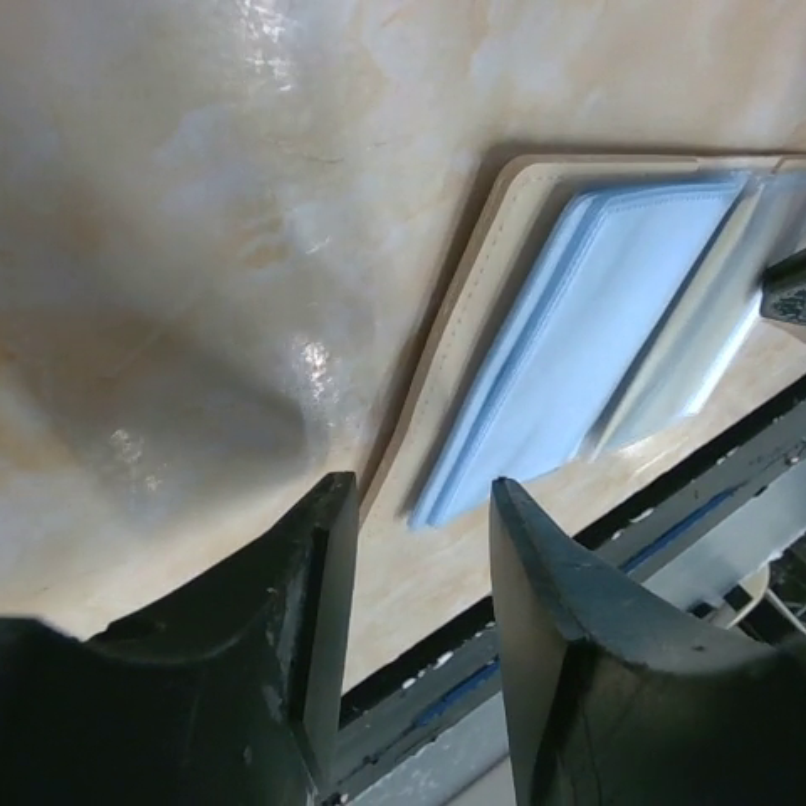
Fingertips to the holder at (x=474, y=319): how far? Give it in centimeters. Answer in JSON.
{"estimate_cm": 3.8}
